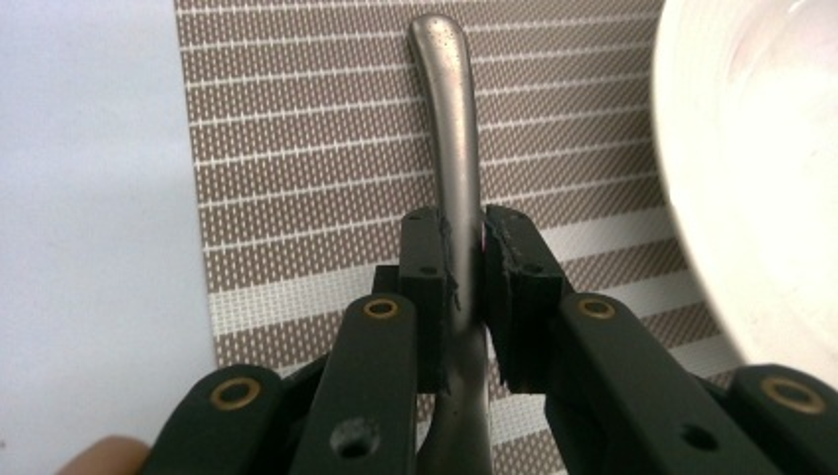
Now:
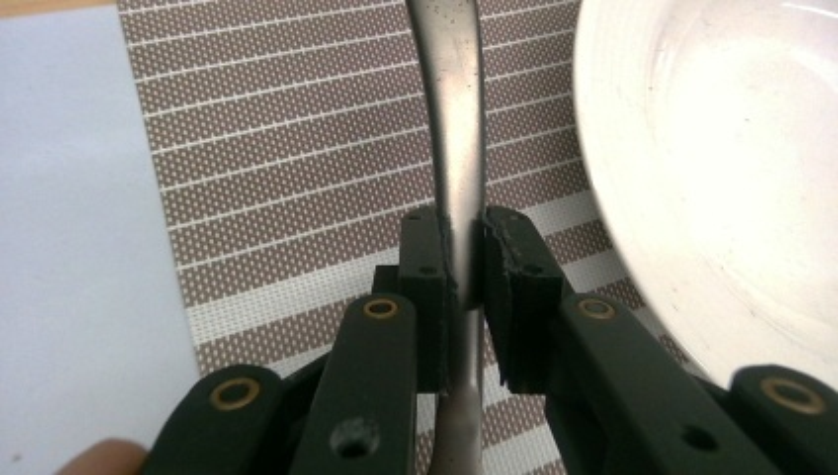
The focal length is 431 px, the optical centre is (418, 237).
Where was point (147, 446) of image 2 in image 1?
[148, 444]
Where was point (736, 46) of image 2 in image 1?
[805, 76]
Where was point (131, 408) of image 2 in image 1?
[137, 400]
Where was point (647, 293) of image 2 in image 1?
[722, 320]
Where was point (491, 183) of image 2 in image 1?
[542, 192]
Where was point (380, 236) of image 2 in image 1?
hidden
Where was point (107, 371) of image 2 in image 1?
[116, 355]
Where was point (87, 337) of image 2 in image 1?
[99, 315]
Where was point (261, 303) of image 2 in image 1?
[292, 297]
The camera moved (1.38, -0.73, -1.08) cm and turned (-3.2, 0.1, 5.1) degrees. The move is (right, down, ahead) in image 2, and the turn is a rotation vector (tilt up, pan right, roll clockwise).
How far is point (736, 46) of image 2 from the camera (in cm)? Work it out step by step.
In image 1: (805, 76)
Lens distortion: small
Corrected for the turn = (805, 76) rotated by (3.2, -0.1, -5.1) degrees = (796, 13)
Parallax in x = 796 - 736 = 60 px
Pixels from centre = 796 - 418 = 378 px
Depth = (focal length * move right - pixels from centre * move ahead) / parallax = (431 * 1.38 - 378 * (-1.08)) / 60 = (594.78 - (-408.24)) / 60 = 1003.02 / 60 = 16.7 cm
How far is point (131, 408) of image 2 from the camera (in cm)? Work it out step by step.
In image 1: (137, 400)
Lens distortion: small
Corrected for the turn = (137, 400) rotated by (3.2, -0.1, -5.1) degrees = (156, 397)
Parallax in x = 156 - 131 = 25 px
Pixels from centre = 156 - 418 = -262 px
Depth = (focal length * move right - pixels from centre * move ahead) / parallax = (431 * 1.38 - (-262) * (-1.08)) / 25 = (594.78 - 282.96) / 25 = 311.82 / 25 = 12.5 cm
